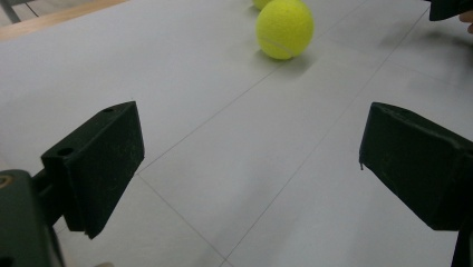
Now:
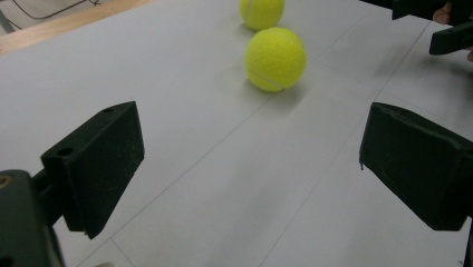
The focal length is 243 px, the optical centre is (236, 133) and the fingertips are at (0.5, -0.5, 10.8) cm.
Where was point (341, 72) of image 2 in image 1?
[347, 45]
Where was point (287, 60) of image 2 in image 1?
[296, 25]
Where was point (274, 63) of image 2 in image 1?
[284, 28]
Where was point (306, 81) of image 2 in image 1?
[314, 52]
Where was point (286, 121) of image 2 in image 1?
[293, 86]
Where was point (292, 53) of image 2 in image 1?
[301, 19]
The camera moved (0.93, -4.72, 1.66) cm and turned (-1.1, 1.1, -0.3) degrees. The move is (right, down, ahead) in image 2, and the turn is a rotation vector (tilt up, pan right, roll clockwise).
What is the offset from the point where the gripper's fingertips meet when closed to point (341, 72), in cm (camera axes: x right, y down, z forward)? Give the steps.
In image 1: (347, 45)
Lens distortion: small
Corrected for the turn = (347, 45) rotated by (1.1, -1.1, 0.3) degrees = (343, 41)
Disparity in y = 41 − 72 = -31 px
Pixels from centre = 41 − 133 = -92 px
Depth = (focal length × move down − pixels from centre × move ahead) ÷ disparity = (243 × (-4.72) − (-92) × 1.66) ÷ (-31) = (-1146.96 − (-152.72)) ÷ (-31) = -994.24 ÷ (-31) = 32.1 cm
Right of the camera ≈ 14.1 cm
Down from the camera ≈ -8.1 cm
From the fingertips = (right, down, depth) − fingertips = (14.1, -8.1, 32.1) − (0.5, -0.5, 10.8) = (13.6, -7.6, 21.3) cm
Between the fingers? no
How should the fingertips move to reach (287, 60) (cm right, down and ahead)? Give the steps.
In image 1: (296, 25)
Lens distortion: small
Corrected for the turn = (296, 25) rotated by (1.1, -1.1, 0.3) degrees = (292, 20)
Disparity in y = 20 − 60 = -40 px
Pixels from centre = 20 − 133 = -113 px
Depth = (focal length × move down − pixels from centre × move ahead) ÷ disparity = (243 × (-4.72) − (-113) × 1.66) ÷ (-40) = (-1146.96 − (-187.58)) ÷ (-40) = -959.38 ÷ (-40) = 24.0 cm
Right of the camera = (x − centre x) × depth ÷ focal length = (287 − 236) × 24.0 ÷ 243 = 5.0 cm
Down from the camera = (y − centre y) × depth ÷ focal length = (60 − 133) × 24.0 ÷ 243 = -7.2 cm
From the fingertips = (right, down, depth) − fingertips = (5.0, -7.2, 24.0) − (0.5, -0.5, 10.8) = (4.5, -6.7, 13.2) cm
Between the fingers? no
